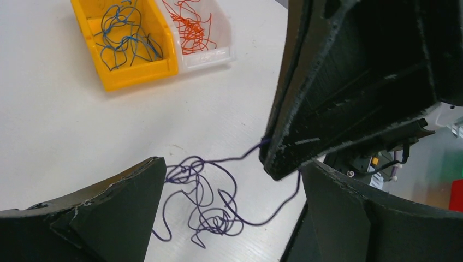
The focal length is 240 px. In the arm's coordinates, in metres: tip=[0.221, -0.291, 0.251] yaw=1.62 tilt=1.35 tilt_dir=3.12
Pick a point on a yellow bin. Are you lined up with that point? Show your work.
Yellow bin: at (145, 71)
Going straight down, the gripper lands at: (186, 213)
Gap right in the picture ≈ -0.090 m
Gap up in the picture ≈ 0.206 m
Picture right, in the arm's axes = (cos(yaw), sin(yaw)) = (cos(1.62), sin(1.62)) = (-0.049, 0.999)
Picture up, in the arm's axes = (-sin(yaw), cos(yaw)) = (-0.999, -0.049)
Move = gap right × picture right + gap up × picture up = -0.090 × (-0.049, 0.999) + 0.206 × (-0.999, -0.049) = (-0.201, -0.100) m
Target = tip + move = (0.221, -0.291) + (-0.201, -0.100) = (0.020, -0.391) m
Distance to move = √((-0.201)² + (-0.100)²) = 0.225 m
Lined up (within 0.02 m)? 0.225 ≥ 0.02, so no
